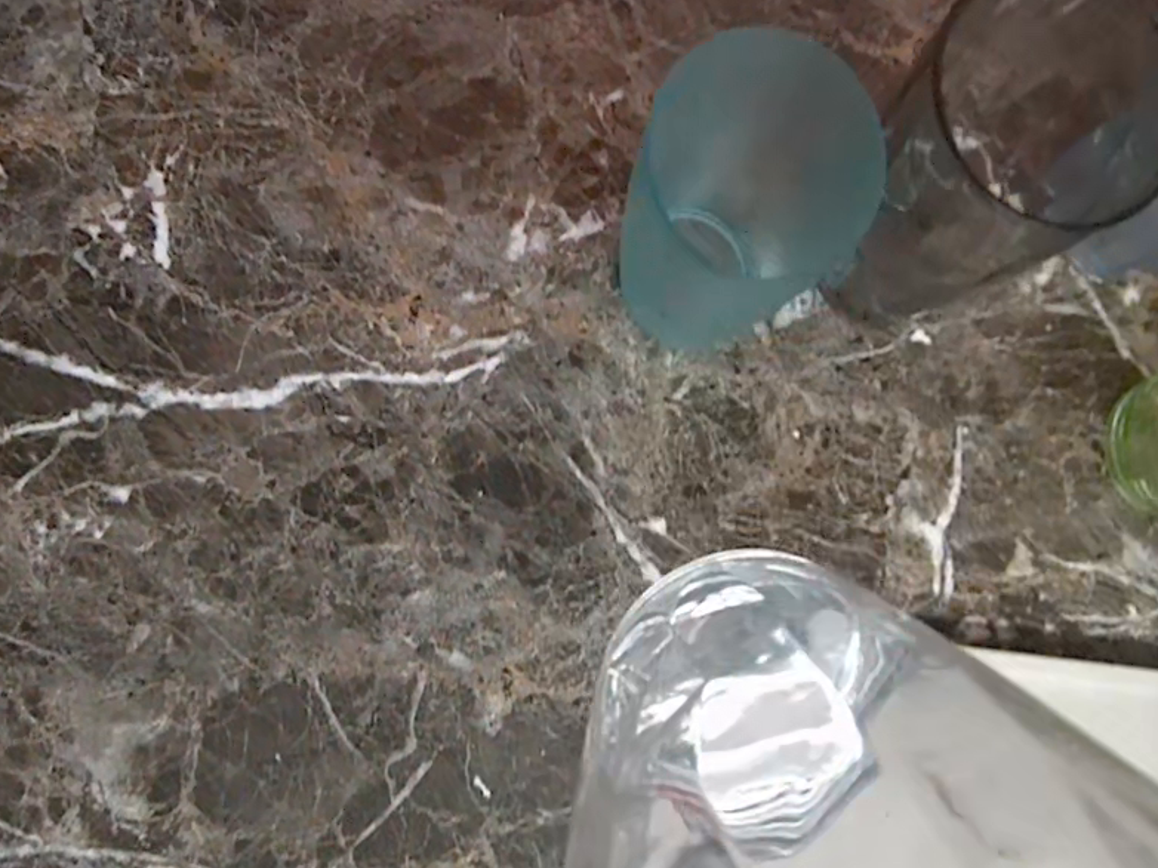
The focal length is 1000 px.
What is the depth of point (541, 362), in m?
0.423
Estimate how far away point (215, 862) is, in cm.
39.8
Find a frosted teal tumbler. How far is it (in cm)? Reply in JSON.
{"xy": [764, 150], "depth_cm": 32.3}
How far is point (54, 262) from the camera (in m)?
0.407
